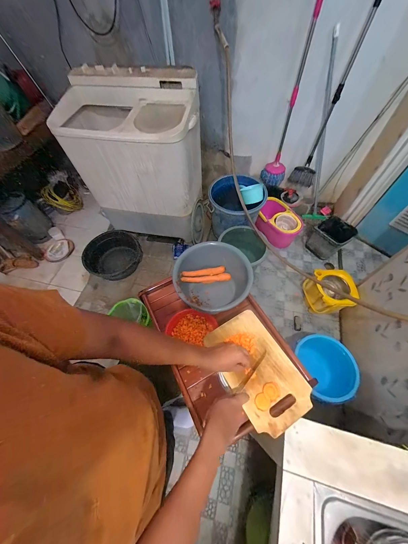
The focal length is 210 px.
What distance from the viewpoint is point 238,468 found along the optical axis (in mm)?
1074

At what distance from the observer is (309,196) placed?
1.775m

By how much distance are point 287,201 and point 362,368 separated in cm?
142.0

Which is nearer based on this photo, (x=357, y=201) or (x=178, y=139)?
(x=178, y=139)

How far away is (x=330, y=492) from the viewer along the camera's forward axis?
0.537 metres

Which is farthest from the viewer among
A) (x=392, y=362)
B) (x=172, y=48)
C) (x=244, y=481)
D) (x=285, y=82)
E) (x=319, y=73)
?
(x=172, y=48)

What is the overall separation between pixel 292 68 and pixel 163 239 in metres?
1.509

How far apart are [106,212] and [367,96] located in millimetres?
2126

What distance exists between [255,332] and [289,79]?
187.6cm

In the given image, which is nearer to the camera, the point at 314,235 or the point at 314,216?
the point at 314,235

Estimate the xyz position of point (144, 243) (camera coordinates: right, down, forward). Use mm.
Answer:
(-489, -233, 1698)

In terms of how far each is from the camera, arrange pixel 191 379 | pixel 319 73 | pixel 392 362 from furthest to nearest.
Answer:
pixel 319 73 → pixel 392 362 → pixel 191 379

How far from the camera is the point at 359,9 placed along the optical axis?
1012 mm

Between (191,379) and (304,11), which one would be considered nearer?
(191,379)

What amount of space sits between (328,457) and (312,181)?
1.774m

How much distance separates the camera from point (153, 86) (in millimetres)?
1008

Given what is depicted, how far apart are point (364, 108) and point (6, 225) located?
8.416 feet

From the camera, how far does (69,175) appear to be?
1877 millimetres

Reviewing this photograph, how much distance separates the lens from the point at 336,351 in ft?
3.437

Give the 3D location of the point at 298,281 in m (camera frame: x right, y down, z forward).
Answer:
(0.722, 0.073, 1.568)

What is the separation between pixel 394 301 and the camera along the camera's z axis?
0.965 metres

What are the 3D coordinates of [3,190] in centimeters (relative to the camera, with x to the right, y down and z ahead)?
(-146.7, -59.6, 149.8)

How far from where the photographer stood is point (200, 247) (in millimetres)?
872
